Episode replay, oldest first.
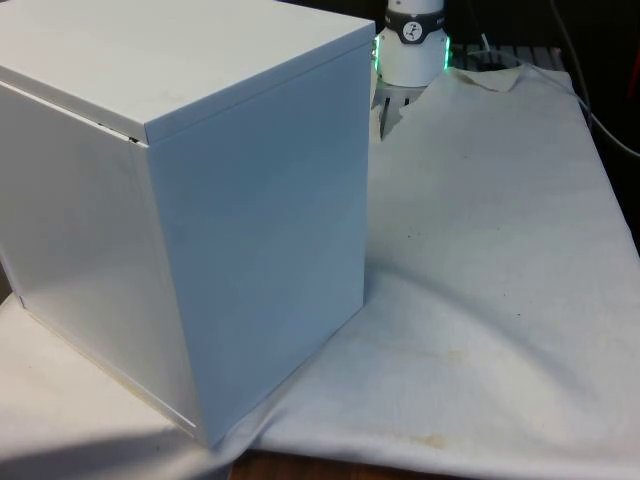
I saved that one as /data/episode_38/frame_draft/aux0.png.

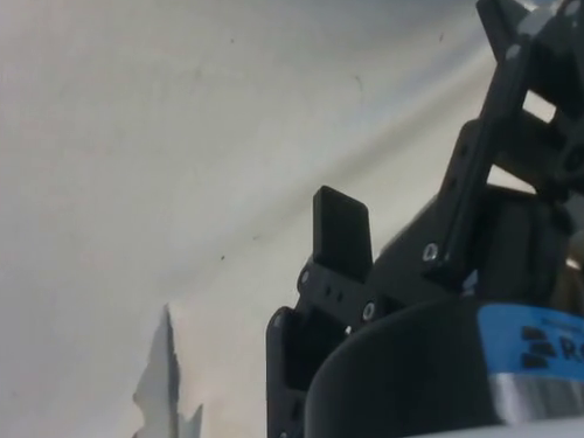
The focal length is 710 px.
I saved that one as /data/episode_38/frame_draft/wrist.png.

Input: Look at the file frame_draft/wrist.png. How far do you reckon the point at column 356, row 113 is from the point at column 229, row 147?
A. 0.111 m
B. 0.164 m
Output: A. 0.111 m
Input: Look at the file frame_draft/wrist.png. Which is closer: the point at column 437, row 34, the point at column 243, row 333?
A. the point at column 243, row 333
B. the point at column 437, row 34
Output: B. the point at column 437, row 34
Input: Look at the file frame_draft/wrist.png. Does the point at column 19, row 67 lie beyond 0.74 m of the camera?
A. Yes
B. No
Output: B. No
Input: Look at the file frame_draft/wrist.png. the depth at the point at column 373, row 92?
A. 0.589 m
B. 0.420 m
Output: A. 0.589 m
